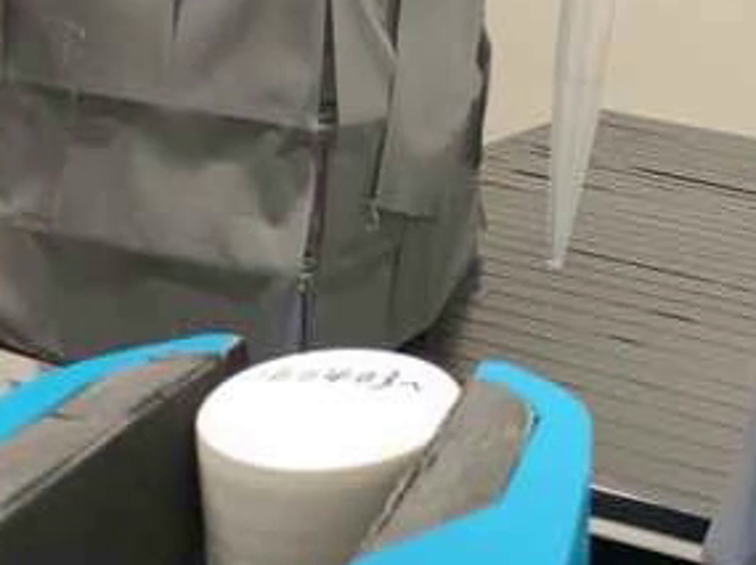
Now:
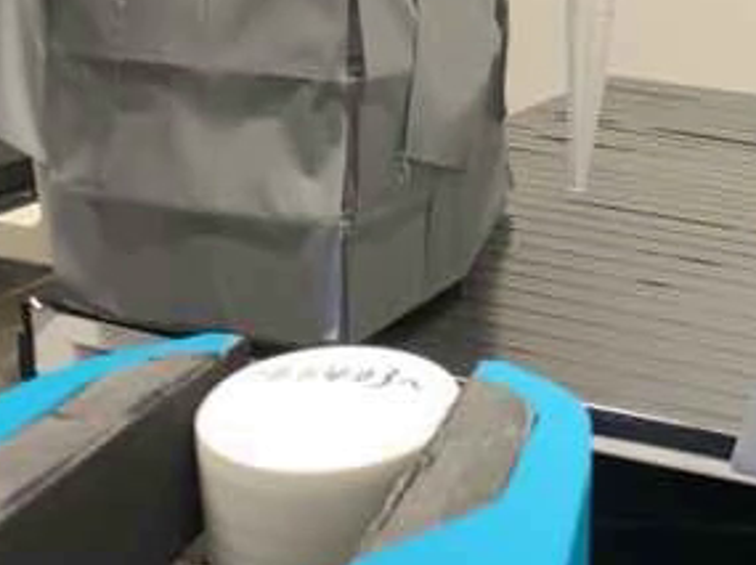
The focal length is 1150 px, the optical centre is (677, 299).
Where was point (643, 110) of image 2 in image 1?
[622, 146]
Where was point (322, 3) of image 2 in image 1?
[295, 46]
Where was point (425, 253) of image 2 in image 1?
[389, 303]
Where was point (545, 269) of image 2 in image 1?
[513, 319]
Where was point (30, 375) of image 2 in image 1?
out of view
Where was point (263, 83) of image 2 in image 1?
[228, 125]
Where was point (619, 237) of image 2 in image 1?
[592, 285]
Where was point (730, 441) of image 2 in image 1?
[703, 524]
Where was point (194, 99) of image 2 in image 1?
[154, 137]
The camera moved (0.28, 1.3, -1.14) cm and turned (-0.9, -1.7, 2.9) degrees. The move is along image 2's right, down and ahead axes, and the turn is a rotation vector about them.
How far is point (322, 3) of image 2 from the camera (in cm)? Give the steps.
In image 1: (295, 46)
Lens distortion: small
Corrected for the turn = (295, 46) rotated by (0.9, 1.7, -2.9) degrees = (319, 48)
Shift in y = 48 − 3 = 45 px
Pixels from centre = 48 − 299 = -251 px
Depth = (focal length × move down − pixels from centre × move ahead) ÷ shift = (1150 × 1.3 − (-251) × (-1.14)) ÷ 45 = (1495 − 286.14) ÷ 45 = 1208.86 ÷ 45 = 26.9 cm
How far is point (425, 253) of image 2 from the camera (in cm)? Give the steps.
In image 1: (389, 303)
Lens distortion: small
Corrected for the turn = (389, 303) rotated by (0.9, 1.7, -2.9) degrees = (425, 299)
Shift in y = 299 − 253 = 46 px
Pixels from centre = 299 − 299 = 0 px
Depth = (focal length × move down − pixels from centre × move ahead) ÷ shift = (1150 × 1.3 − 0 × (-1.14)) ÷ 46 = (1495 − 0) ÷ 46 = 1495 ÷ 46 = 32.5 cm
